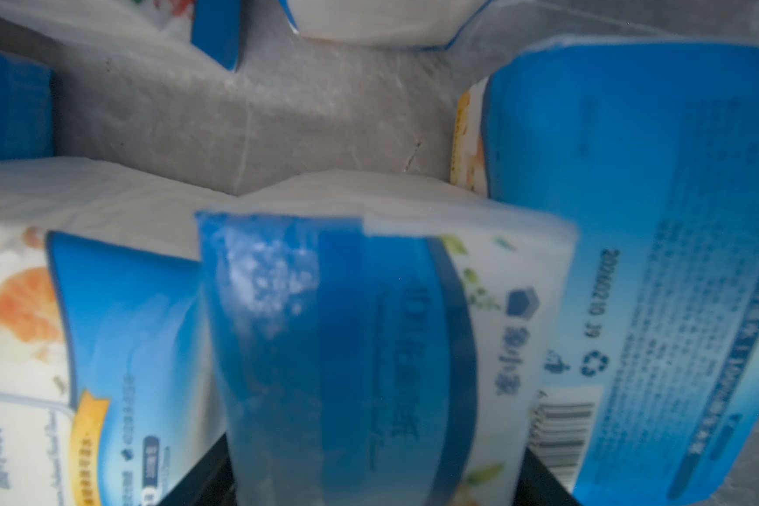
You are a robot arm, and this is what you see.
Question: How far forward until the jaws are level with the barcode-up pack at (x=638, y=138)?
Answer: Roughly 0.2 inches.

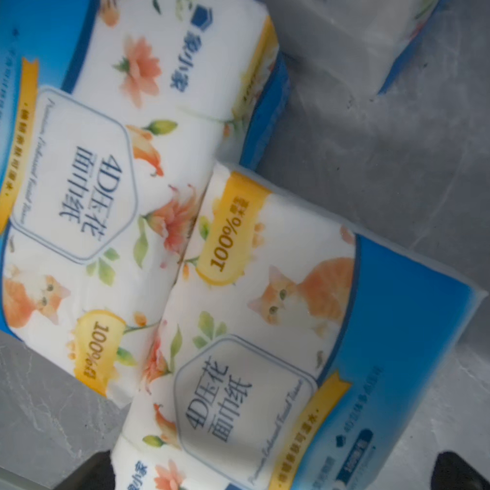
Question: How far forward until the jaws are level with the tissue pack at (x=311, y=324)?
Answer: Roughly 0.8 inches.

